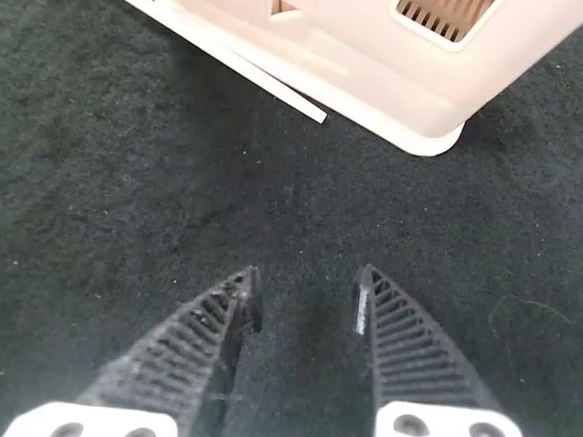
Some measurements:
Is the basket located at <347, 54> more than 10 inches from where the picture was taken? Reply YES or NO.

NO.

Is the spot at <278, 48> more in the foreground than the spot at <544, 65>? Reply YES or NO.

YES.

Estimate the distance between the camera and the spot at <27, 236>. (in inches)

Roughly 6.0 inches.

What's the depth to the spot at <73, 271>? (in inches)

Roughly 5.9 inches.

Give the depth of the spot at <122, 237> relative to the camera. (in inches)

Roughly 6.2 inches.

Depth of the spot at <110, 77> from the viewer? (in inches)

Roughly 6.8 inches.

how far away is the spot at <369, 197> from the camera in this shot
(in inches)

Roughly 6.9 inches.

